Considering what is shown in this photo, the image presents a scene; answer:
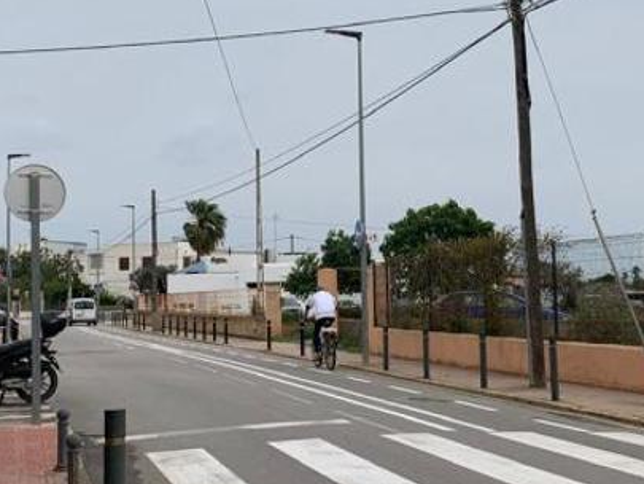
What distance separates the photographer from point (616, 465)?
10597 millimetres

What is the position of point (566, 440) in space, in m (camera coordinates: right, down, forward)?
(2.78, 2.24, 12.53)

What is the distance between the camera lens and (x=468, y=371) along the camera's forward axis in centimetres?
2315

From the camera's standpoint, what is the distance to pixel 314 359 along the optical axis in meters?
26.7

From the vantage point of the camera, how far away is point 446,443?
39.9 ft

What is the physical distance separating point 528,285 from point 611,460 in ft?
27.9

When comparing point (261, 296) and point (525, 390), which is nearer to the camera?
point (525, 390)

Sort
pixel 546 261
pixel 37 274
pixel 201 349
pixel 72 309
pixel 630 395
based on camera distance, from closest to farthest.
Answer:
pixel 37 274
pixel 630 395
pixel 546 261
pixel 201 349
pixel 72 309

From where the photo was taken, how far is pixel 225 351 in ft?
113

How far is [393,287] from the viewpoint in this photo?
2873 cm

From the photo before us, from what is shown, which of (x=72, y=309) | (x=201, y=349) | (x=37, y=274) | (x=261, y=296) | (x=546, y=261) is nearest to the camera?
(x=37, y=274)

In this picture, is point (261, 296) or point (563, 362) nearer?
point (563, 362)

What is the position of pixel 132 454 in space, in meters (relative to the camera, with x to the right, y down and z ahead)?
(-2.00, 2.24, 11.85)

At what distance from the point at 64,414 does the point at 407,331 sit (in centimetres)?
1766

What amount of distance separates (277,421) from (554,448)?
4010 mm

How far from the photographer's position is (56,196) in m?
13.6

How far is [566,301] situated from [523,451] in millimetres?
9390

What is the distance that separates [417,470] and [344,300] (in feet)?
151

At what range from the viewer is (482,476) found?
9.98 meters

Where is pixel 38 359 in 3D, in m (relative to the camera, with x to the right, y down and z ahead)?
(-3.39, 1.40, 13.40)

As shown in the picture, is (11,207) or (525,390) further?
(525,390)

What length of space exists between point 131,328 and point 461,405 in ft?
172

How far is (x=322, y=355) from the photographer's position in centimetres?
2546
